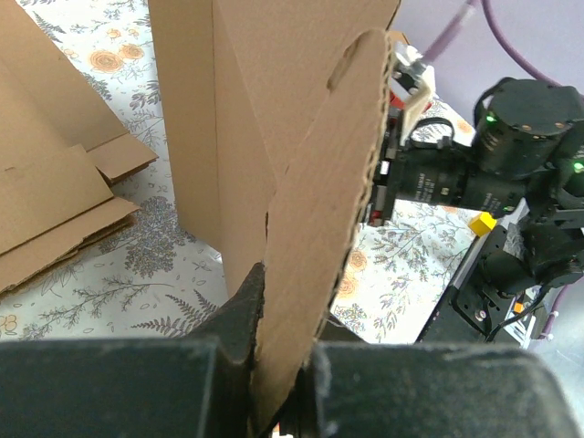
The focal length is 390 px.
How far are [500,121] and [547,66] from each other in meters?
0.516

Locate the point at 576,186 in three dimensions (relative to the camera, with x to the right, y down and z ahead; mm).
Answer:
(234, -27, 325)

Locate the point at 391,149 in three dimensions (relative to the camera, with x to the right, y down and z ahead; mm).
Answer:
(83, -58, 328)

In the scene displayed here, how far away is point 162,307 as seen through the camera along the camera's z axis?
372mm

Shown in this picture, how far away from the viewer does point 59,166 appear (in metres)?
0.357

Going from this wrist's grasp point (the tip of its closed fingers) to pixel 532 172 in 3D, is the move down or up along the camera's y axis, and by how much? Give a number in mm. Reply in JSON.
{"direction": "up", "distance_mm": 57}

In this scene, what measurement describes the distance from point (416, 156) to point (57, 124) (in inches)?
14.45

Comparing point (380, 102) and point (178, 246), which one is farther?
point (178, 246)

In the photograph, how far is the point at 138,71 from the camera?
19.98 inches

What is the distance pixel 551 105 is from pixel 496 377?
12.35 inches

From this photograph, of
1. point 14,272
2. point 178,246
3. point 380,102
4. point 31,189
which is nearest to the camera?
point 380,102

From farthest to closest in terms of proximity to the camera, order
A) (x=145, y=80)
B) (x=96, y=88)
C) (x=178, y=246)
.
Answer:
(x=145, y=80) → (x=96, y=88) → (x=178, y=246)

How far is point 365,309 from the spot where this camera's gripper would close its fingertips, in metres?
0.337

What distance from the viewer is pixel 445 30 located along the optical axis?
701 millimetres

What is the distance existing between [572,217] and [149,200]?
15.85 inches

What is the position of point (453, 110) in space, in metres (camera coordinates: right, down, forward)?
(0.315, -0.210, 0.769)

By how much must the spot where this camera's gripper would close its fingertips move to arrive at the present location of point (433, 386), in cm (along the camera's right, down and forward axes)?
(1.7, -0.7, -11.8)

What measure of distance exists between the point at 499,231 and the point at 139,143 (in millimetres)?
530

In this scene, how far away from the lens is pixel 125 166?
0.393 m

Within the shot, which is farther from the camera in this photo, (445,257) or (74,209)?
(445,257)

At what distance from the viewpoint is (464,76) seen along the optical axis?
29.38 inches

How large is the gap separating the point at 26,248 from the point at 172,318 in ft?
0.455

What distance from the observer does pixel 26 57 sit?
17.08 inches

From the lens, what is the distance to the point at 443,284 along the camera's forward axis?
1.742 ft

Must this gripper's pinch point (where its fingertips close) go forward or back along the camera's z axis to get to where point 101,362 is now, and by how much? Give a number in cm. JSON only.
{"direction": "back", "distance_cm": 11.8}

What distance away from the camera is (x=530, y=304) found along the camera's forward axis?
1.809 feet
